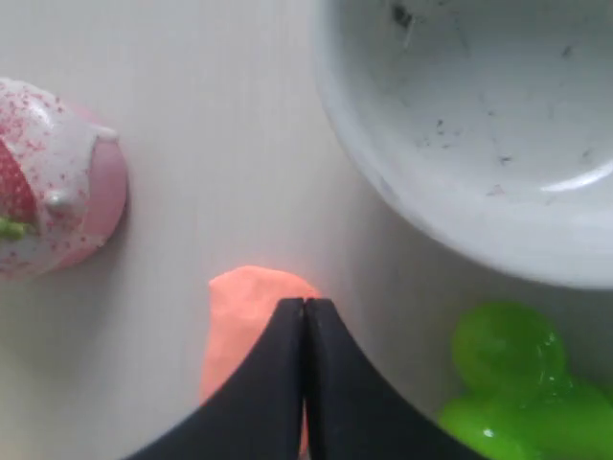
What is the Euclidean distance between the point at (142, 353) and the point at (208, 420), in centimetres?
Approx. 12.0 cm.
how far the point at (305, 169) from the point at (110, 235)
[centimetres]
Approx. 7.4 cm.
What's the difference between how far the point at (305, 169) is and how far the point at (505, 342) is from the camera, in centimetres?
Approx. 3.3 cm.
Relative to the point at (208, 420), how far back does the point at (600, 122) sit, in centimetres?
Approx. 8.4 cm.
